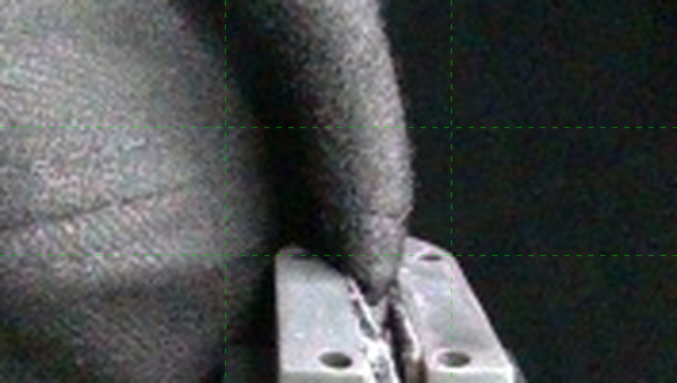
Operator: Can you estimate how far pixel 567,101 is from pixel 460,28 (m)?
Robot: Looks like 0.19 metres.
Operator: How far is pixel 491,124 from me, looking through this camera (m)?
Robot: Its depth is about 1.25 metres.
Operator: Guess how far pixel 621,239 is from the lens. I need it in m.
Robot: Roughly 1.19 metres from the viewpoint.
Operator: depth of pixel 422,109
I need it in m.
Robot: Somewhere near 1.28 metres.
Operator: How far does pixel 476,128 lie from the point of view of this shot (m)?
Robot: Maybe 1.25 metres.
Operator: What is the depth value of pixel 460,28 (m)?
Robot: Roughly 1.25 metres from the viewpoint.
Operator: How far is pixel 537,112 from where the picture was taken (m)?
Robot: Approximately 1.22 metres.
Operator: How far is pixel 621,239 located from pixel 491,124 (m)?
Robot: Around 0.25 metres.
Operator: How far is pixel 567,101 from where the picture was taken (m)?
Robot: Approximately 1.20 metres.
